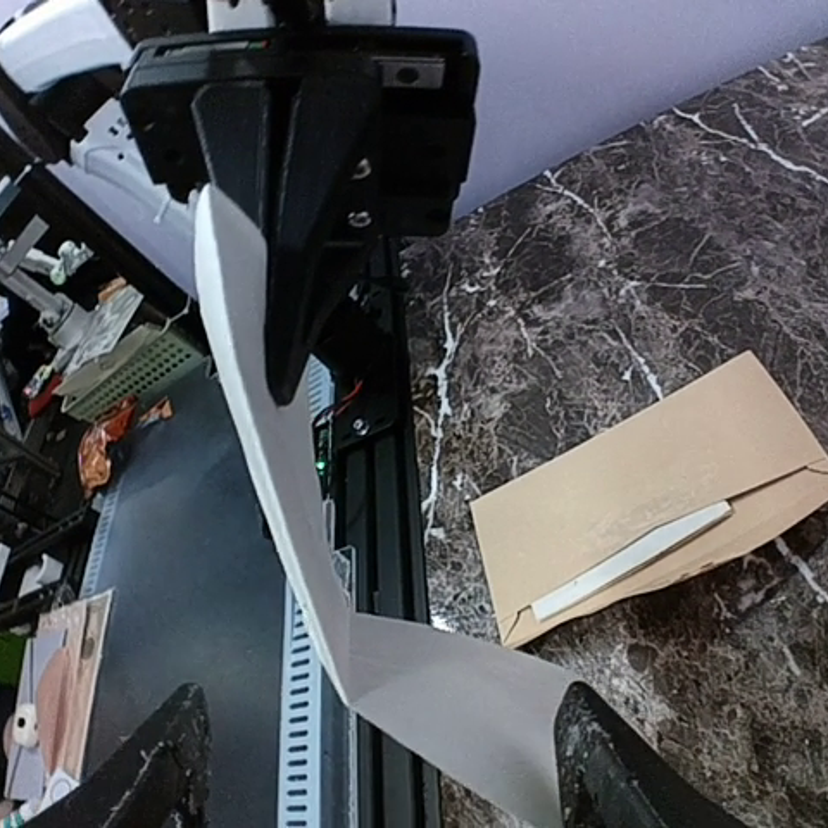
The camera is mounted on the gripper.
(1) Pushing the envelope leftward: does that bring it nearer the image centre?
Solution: Yes
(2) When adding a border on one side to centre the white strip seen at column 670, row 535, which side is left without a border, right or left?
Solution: Left
